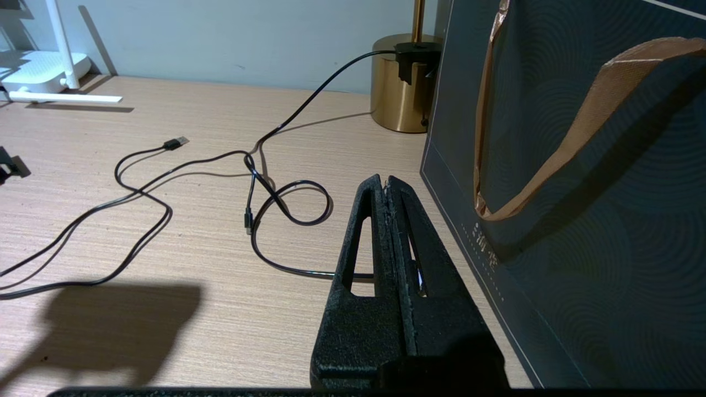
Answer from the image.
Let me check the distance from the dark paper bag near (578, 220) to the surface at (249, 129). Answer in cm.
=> about 46 cm
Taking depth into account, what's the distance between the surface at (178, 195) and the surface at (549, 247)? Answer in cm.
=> about 40 cm
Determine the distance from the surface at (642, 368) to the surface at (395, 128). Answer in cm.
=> about 42 cm
